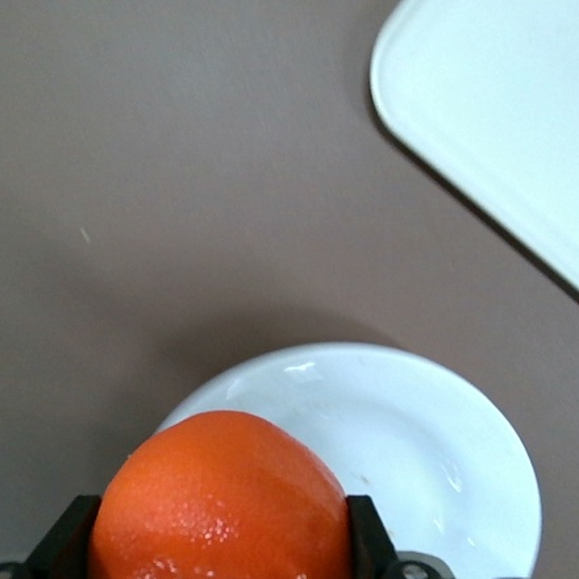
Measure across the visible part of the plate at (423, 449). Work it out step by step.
Actual span ≈ 18.0 cm
Edges: (236, 366), (541, 522)
Span in pixels = sqrt((541 - 236)^2 + (522 - 366)^2) = 343 px
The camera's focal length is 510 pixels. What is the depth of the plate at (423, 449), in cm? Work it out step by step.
Distance = focal length * actual span / span in pixels = 510 * 18.0 / 343 = 26.8 cm
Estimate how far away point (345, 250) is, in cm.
27.1
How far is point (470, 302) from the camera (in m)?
0.281
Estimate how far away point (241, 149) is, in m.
0.257
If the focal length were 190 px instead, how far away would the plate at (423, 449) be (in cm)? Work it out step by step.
Distance = focal length * actual span / span in pixels = 190 * 18.0 / 343 = 10.0 cm
